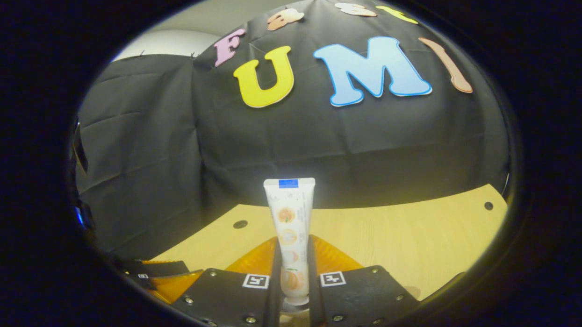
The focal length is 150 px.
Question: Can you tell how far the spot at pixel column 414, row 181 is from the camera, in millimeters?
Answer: It's 362 millimeters away.

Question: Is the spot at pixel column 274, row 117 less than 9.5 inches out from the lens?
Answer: no

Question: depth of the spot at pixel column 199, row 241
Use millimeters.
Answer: I'd say 363 millimeters.

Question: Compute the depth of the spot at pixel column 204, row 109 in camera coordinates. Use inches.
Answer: The spot at pixel column 204, row 109 sits about 29.4 inches away.

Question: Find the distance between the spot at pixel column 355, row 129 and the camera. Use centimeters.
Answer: It's about 43.9 centimeters away.

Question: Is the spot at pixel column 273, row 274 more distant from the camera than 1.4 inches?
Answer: yes

